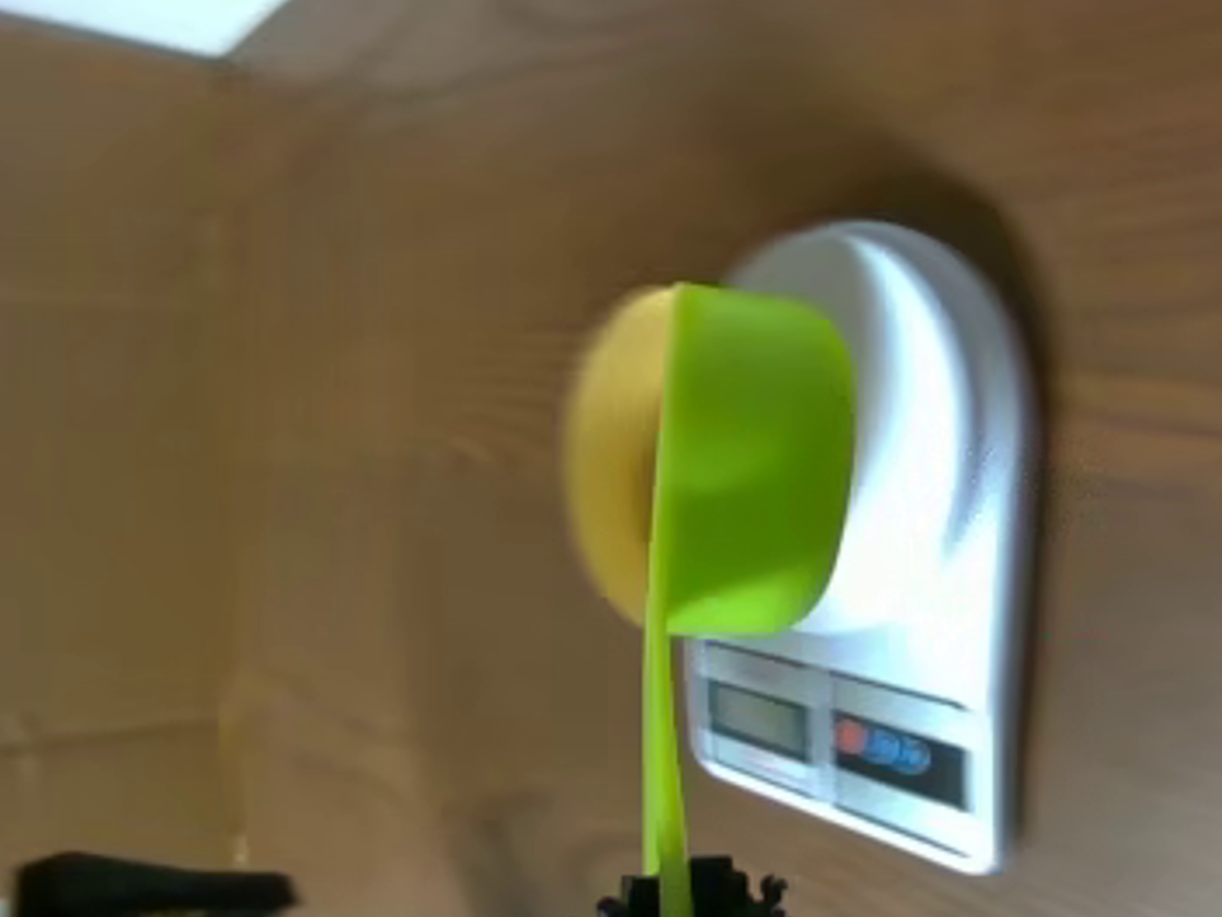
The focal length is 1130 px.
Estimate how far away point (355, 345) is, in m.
0.793
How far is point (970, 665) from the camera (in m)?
0.372
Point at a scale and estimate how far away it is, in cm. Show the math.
Location: (852, 713)
Edges: (846, 825), (878, 225)
Apparent size = sqrt((878 - 846)^2 + (825 - 225)^2) = 601 px
Actual size: about 21.8 cm
Distance = focal length * actual size / apparent size = 1130 * 21.8 / 601 = 41.0 cm
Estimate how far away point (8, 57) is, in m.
0.898
